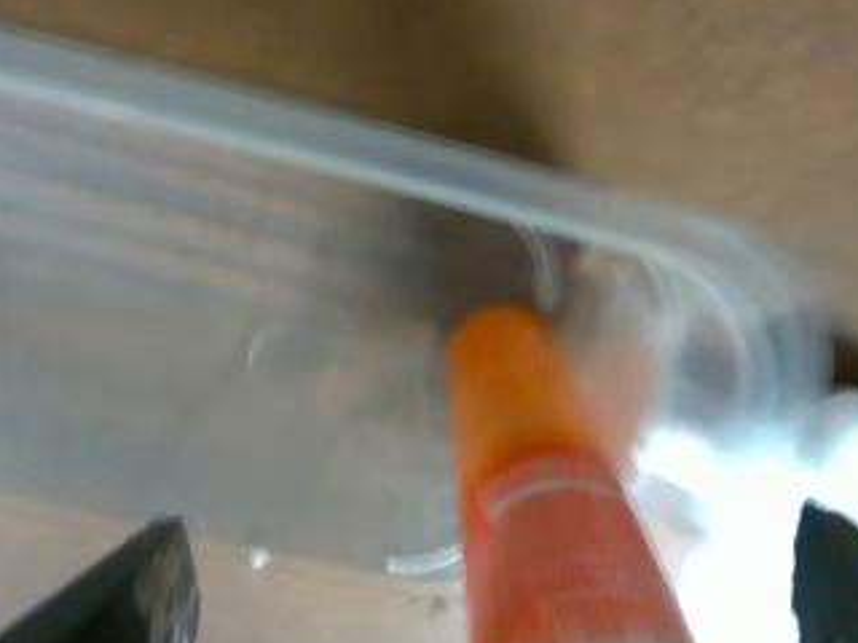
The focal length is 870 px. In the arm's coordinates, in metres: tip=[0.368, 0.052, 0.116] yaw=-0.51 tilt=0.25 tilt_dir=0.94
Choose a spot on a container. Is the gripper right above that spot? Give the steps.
Container: at (52, 277)
Going straight down, the gripper lands at: (446, 308)
Offset right in the image: about -0.095 m
Offset up in the image: about 0.009 m
Image right, in the arm's axes = (cos(yaw), sin(yaw)) = (cos(-0.51), sin(-0.51)) = (0.873, -0.488)
Image up, in the arm's axes = (-sin(yaw), cos(yaw)) = (0.488, 0.873)
Move = offset right * image right + offset up * image up = -0.095 * (0.873, -0.488) + 0.009 * (0.488, 0.873) = (-0.079, 0.054) m
Target = tip + move = (0.368, 0.052) + (-0.079, 0.054) = (0.289, 0.106) m
Length of the move = sqrt((-0.079)^2 + 0.054^2) = 0.096 m
Lined up (within 0.02 m)? 0.096 >= 0.02, so no
